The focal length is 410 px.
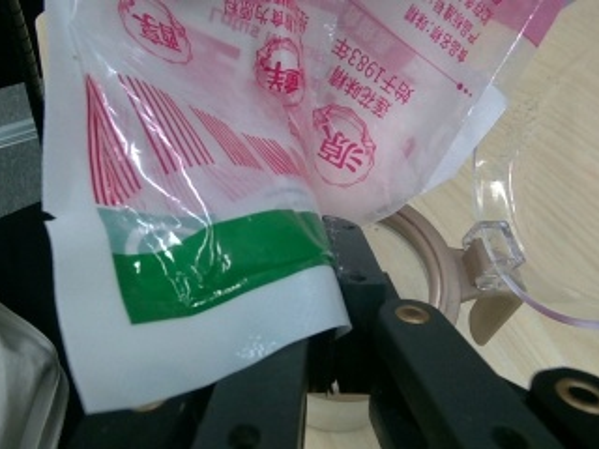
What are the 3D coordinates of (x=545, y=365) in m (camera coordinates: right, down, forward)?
(0.127, 0.073, 0.214)

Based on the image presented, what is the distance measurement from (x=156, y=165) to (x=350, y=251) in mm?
46

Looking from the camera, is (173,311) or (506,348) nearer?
(173,311)

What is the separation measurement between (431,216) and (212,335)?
22.5cm

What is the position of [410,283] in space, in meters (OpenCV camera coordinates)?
(0.042, 0.022, 0.156)

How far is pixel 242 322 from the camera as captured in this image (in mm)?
70

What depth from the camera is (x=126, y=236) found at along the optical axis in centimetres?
7.4

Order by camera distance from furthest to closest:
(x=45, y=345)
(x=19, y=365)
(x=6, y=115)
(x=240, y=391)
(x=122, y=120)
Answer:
(x=6, y=115), (x=45, y=345), (x=19, y=365), (x=122, y=120), (x=240, y=391)

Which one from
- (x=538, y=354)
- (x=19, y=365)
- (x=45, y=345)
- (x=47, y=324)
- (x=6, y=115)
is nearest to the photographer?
(x=538, y=354)

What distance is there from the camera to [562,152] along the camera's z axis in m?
0.297

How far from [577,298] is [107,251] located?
0.254 meters

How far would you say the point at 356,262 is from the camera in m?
0.089

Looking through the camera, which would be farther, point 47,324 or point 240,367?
point 47,324

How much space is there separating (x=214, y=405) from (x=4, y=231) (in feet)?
1.322

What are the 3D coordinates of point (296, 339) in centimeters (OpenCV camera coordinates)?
(-0.1, 2.0, 7.0)

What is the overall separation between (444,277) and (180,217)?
101 mm

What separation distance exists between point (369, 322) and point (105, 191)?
57 mm

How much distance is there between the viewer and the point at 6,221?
37.5 cm

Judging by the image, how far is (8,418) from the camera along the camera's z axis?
0.240m

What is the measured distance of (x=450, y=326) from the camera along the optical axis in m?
0.071

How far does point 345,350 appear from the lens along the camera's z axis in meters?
0.081

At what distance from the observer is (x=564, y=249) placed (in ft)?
0.828

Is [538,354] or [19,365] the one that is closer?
[538,354]
